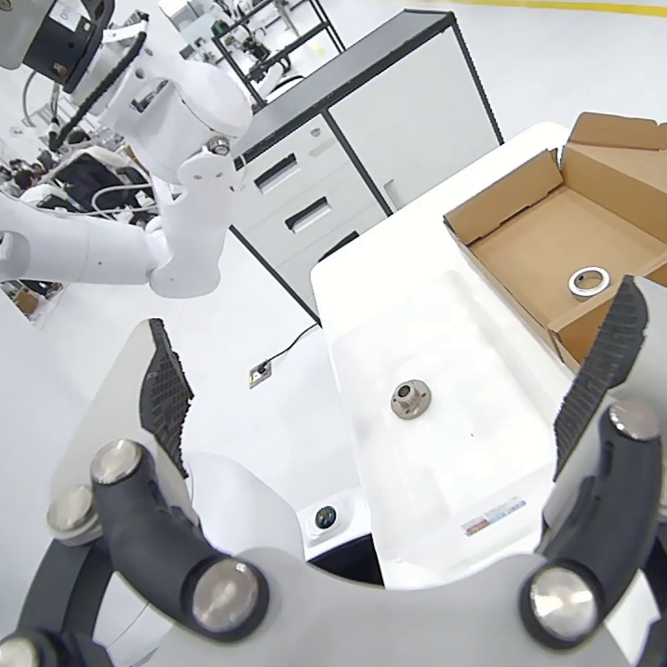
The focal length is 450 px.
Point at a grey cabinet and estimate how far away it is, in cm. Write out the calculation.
Position in the image: (376, 127)
Opposite edges: (248, 248), (467, 47)
Size in pixels = sqrt((467 - 248)^2 + (248 - 47)^2) = 297 px
Actual size: about 68.9 cm
Depth = focal length * actual size / size in pixels = 450 * 68.9 / 297 = 104.4 cm
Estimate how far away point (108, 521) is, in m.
0.068
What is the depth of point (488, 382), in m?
0.557
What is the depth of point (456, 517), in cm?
46.7
